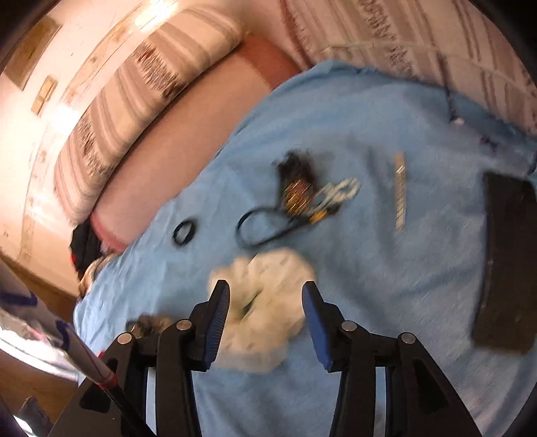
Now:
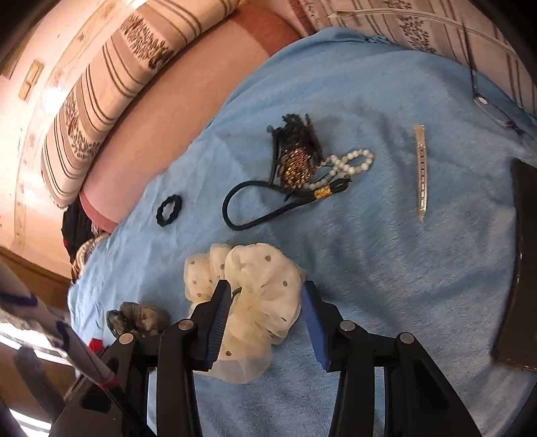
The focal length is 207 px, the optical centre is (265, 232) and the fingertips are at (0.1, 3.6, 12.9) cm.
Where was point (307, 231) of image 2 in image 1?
[307, 247]
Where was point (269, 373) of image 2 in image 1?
[278, 369]
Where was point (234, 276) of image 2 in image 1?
[249, 282]
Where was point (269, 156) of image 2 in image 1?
[275, 185]
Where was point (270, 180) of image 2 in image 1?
[277, 206]
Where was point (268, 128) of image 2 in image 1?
[273, 161]
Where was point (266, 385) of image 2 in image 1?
[275, 381]
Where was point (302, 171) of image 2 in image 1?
[302, 199]
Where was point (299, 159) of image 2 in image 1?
[299, 189]
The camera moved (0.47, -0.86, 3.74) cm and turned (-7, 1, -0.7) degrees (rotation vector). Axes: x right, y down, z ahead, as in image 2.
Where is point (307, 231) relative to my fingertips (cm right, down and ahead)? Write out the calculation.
Same point in image 1: (307, 247)
Lens distortion: small
With the camera's turn undone = (307, 247) rotated by (7, -1, 0.7) degrees = (303, 222)
Parallax in y = 222 - 231 = -9 px, too small to triangulate
Depth by eye ~ 15.9 cm
Right of the camera = (x - centre x) * depth / focal length = (307 - 265) * 15.9 / 207 = 3.2 cm
Down from the camera = (y - centre y) * depth / focal length = (231 - 232) * 15.9 / 207 = -0.1 cm
Offset = (right, down, depth) - fingertips = (3.2, -0.1, 15.9) - (0.1, 3.6, 12.9) = (3.1, -3.7, 3.0) cm
Between the fingers? no
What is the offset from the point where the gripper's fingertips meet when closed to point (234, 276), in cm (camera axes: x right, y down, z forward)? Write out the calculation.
Same point in image 1: (249, 282)
Lens distortion: small
With the camera's turn undone = (249, 282) rotated by (7, -1, 0.7) degrees = (245, 256)
Parallax in y = 256 - 276 = -20 px
Pixels from centre = 256 - 232 = 24 px
Depth = (focal length * move down - pixels from centre * move ahead) / parallax = (207 * (-0.86) - 24 * 3.74) / (-20) = (-178.02 - 89.76) / (-20) = -267.78 / (-20) = 13.4 cm
Right of the camera = (x - centre x) * depth / focal length = (234 - 265) * 13.4 / 207 = -2.0 cm
Down from the camera = (y - centre y) * depth / focal length = (276 - 232) * 13.4 / 207 = 2.8 cm
Offset = (right, down, depth) - fingertips = (-2.0, 2.8, 13.4) - (0.1, 3.6, 12.9) = (-2.1, -0.8, 0.5) cm
Between the fingers? maybe
